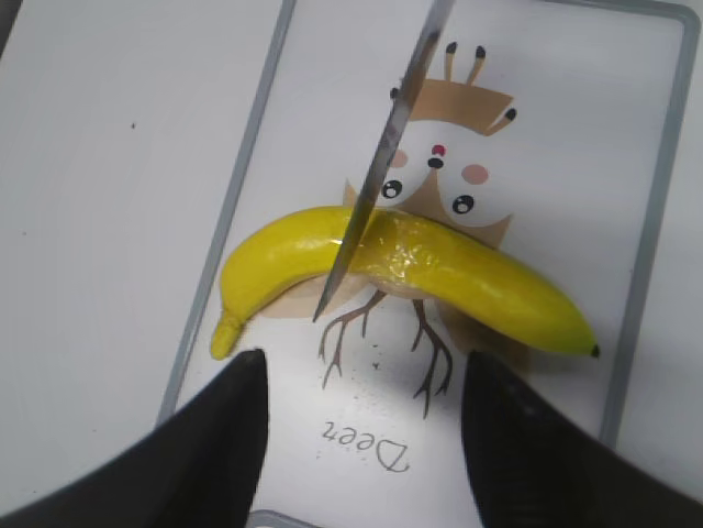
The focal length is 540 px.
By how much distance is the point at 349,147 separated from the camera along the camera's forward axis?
0.282 metres

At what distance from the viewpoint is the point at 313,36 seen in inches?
11.47

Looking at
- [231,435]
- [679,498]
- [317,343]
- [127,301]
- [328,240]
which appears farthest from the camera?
[127,301]

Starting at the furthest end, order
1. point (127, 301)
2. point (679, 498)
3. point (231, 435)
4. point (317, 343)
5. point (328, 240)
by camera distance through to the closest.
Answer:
point (127, 301), point (317, 343), point (328, 240), point (231, 435), point (679, 498)

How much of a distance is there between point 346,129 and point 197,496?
0.756 feet

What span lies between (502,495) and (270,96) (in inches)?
9.68

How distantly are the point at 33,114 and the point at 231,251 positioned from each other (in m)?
0.152

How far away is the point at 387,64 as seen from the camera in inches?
11.17

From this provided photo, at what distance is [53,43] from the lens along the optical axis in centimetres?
32.8

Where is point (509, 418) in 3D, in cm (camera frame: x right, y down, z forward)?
(2.5, 2.8, 8.9)

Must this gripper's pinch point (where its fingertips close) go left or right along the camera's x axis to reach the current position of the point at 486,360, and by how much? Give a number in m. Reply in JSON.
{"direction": "right", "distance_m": 0.025}

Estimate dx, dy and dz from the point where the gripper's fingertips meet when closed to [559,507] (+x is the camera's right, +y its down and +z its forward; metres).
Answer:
(0.024, 0.000, -0.052)

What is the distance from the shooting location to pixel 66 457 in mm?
302

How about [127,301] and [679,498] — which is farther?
[127,301]

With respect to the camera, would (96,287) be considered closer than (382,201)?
No

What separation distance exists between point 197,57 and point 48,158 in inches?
4.21

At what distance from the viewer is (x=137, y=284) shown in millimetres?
304

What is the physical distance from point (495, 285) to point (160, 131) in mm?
205

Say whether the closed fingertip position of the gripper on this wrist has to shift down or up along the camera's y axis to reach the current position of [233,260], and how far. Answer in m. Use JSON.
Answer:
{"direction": "up", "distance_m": 0.027}

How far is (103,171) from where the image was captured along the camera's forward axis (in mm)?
314

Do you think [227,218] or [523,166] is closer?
[523,166]

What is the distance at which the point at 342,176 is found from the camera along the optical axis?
11.08 inches

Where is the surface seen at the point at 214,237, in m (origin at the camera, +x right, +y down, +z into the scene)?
(-0.078, -0.006, 0.299)

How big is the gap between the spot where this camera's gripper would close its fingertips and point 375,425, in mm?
160

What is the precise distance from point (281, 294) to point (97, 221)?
0.389 feet

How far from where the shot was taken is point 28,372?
0.311 m

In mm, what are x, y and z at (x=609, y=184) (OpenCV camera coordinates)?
(122, -31, 261)
